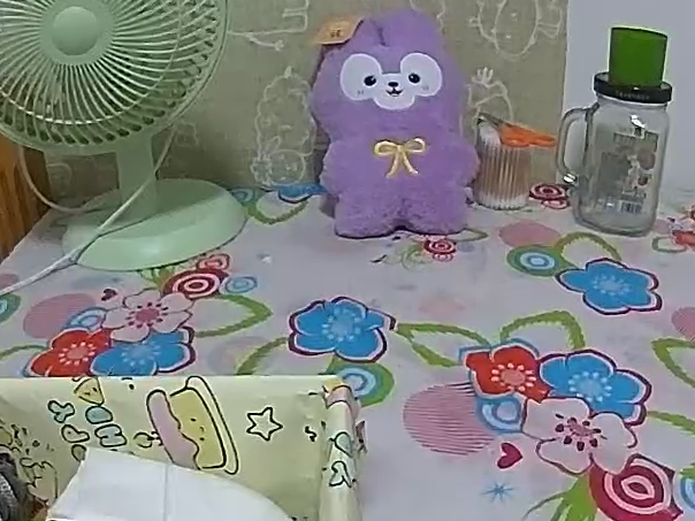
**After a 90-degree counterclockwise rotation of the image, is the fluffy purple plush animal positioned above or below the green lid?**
below

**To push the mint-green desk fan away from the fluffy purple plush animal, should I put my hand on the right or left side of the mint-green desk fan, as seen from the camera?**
right

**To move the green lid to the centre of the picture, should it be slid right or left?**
left

